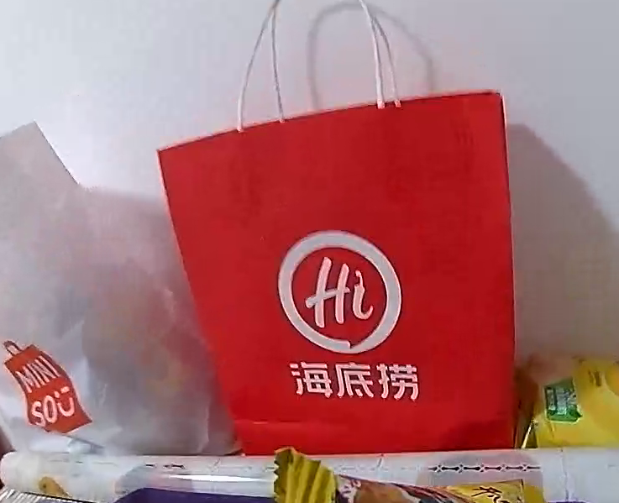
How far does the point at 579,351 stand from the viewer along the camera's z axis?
39.7cm

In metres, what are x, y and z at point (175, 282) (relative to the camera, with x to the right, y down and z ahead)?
(-0.124, 0.024, 0.470)

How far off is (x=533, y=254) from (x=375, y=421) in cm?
18.5

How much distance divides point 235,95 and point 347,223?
0.185 meters

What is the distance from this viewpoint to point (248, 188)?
1.091 feet

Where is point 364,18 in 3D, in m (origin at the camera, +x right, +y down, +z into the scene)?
(0.033, -0.185, 0.376)

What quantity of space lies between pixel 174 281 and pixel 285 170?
0.650 ft

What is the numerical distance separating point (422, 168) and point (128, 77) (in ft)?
1.025

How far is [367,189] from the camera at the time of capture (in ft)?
0.997

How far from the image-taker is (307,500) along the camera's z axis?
0.290 feet

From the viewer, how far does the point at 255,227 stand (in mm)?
339

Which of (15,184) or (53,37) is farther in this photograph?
(53,37)

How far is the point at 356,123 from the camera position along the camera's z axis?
0.294 m

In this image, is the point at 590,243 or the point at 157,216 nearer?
the point at 590,243

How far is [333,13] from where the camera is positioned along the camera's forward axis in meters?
0.382

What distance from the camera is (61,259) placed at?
0.372 metres

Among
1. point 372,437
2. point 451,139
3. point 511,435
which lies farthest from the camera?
point 372,437

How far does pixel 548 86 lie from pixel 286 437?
33.7cm

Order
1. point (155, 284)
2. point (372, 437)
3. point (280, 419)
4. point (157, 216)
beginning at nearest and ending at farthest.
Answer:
point (372, 437) < point (280, 419) < point (155, 284) < point (157, 216)

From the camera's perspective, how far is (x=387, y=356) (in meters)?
0.333

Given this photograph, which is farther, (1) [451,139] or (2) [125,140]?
(2) [125,140]

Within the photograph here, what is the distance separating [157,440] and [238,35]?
1.115 ft

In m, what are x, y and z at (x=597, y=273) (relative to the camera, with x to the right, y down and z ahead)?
(0.232, 0.008, 0.377)
